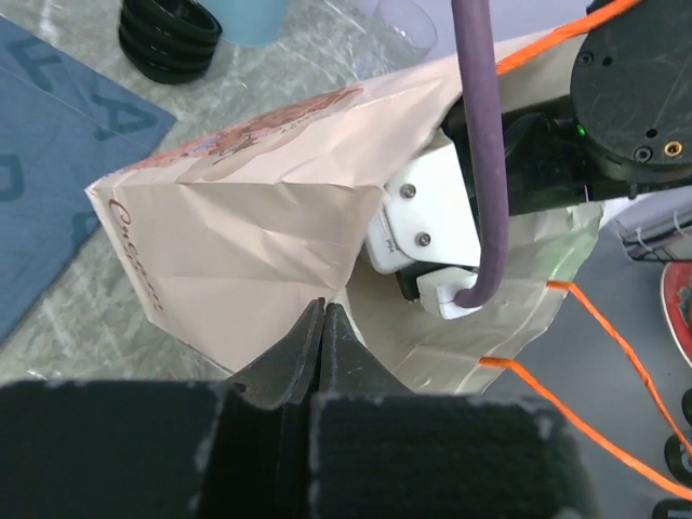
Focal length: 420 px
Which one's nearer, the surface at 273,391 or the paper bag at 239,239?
the surface at 273,391
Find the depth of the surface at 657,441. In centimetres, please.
Depth: 55.0 centimeters.
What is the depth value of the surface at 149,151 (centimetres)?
Its depth is about 39.4 centimeters.
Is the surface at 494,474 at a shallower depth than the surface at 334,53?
Yep
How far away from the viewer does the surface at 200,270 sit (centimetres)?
Roughly 18.7 centimeters from the viewpoint.
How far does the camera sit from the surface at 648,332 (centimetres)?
The depth is 62.5 centimeters.
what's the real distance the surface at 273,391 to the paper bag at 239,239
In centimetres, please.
Best guess: 10.2 centimeters.
